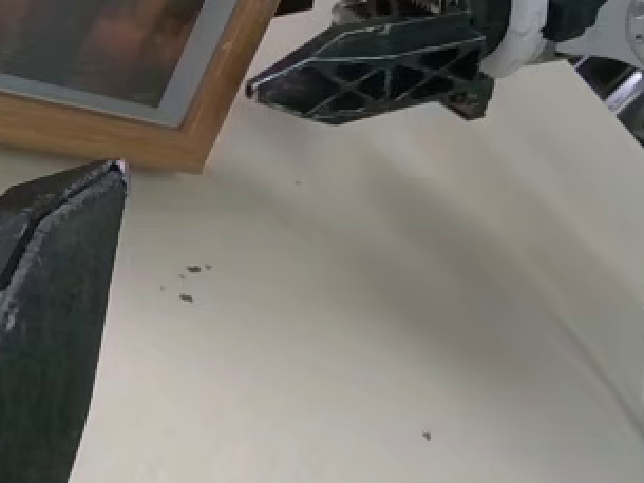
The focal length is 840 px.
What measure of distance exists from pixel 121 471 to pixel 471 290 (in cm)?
18.8

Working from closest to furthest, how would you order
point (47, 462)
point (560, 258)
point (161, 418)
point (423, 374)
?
point (47, 462), point (161, 418), point (423, 374), point (560, 258)

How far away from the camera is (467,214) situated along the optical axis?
1.241 feet

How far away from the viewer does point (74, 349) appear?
0.086 meters

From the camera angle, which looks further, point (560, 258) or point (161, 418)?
point (560, 258)

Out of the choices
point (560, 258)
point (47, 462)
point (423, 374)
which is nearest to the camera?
point (47, 462)

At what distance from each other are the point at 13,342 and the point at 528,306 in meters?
0.317

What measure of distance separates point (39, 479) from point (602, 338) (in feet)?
1.162

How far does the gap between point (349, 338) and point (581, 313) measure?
0.557 feet

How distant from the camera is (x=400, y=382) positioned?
0.275 meters

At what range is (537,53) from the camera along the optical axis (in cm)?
32.9

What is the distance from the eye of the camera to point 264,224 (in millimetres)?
274

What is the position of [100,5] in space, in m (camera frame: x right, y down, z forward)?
(-0.058, -0.062, 0.214)

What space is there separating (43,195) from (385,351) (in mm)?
204

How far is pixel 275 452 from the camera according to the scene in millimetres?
222

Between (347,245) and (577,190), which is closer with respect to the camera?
(347,245)

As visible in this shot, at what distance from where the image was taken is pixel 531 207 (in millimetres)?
433

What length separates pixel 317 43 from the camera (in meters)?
0.253

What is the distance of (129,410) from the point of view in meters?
0.200

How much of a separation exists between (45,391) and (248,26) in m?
0.180

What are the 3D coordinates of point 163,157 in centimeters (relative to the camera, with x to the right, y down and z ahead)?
(-4.7, -2.6, 25.0)

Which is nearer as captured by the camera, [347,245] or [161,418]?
[161,418]

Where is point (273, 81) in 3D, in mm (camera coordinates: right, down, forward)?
(-15, -49, 250)
